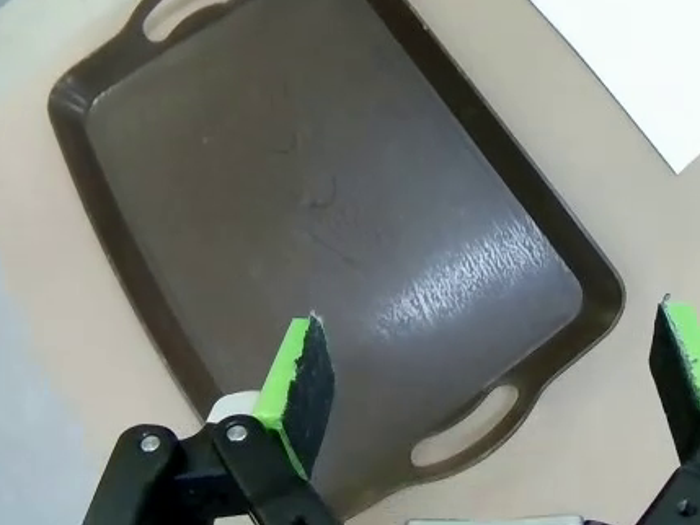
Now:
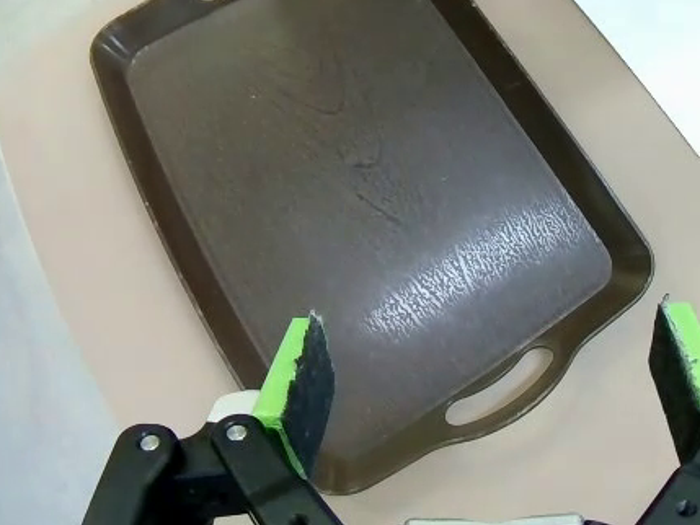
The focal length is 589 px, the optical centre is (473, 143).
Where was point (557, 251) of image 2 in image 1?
[522, 284]
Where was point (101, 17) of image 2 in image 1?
[57, 68]
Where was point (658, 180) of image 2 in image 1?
[633, 200]
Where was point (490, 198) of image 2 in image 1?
[450, 232]
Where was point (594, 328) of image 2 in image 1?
[561, 365]
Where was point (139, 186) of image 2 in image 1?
[101, 240]
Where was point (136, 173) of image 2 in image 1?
[98, 226]
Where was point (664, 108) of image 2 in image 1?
[640, 120]
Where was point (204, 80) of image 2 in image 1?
[159, 126]
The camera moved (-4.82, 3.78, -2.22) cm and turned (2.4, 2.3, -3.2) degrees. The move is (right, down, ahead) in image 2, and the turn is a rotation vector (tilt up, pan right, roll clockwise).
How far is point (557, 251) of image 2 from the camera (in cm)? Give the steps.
Match in image 1: (522, 284)
Lens distortion: small
Corrected for the turn = (522, 284) rotated by (-2.4, -2.3, 3.2) degrees = (490, 312)
Disparity in x = 490 − 557 = -67 px
Pixels from centre = 490 − 473 = 17 px
Depth = (focal length × move right − pixels from centre × move ahead) ÷ disparity = (589 × (-4.82) − 17 × (-2.22)) ÷ (-67) = (-2838.98 − (-37.74)) ÷ (-67) = -2801.24 ÷ (-67) = 41.8 cm
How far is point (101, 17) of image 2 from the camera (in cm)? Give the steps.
Match in image 1: (57, 68)
Lens distortion: too large to triangulate
Depth by eye ≈ 42.1 cm
